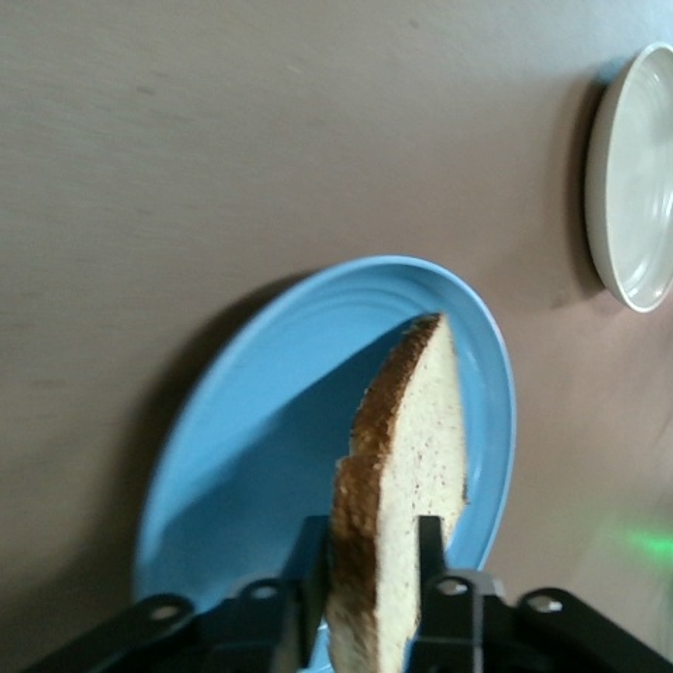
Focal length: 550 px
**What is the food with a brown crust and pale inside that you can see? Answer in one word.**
Bread

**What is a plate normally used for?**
Serving food

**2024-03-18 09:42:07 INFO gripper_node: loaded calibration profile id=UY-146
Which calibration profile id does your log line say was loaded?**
UY-146

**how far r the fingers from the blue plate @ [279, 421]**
around 2.5 in

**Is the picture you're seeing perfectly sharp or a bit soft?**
A bit soft

